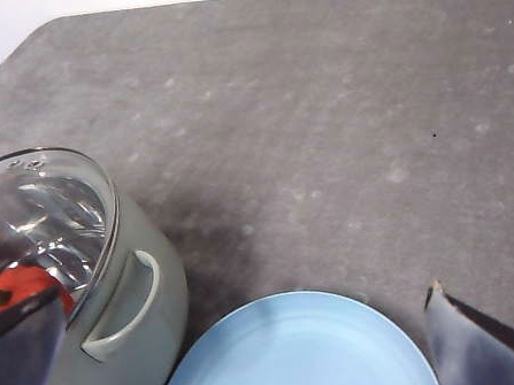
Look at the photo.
Query: Direction check: does moving the blue plate at (312,371) to the lid at (36,207) mean going left or right in the image?
Result: left
Query: The direction from the lid at (36,207) to the blue plate at (312,371) in the image: down or up?
Result: down
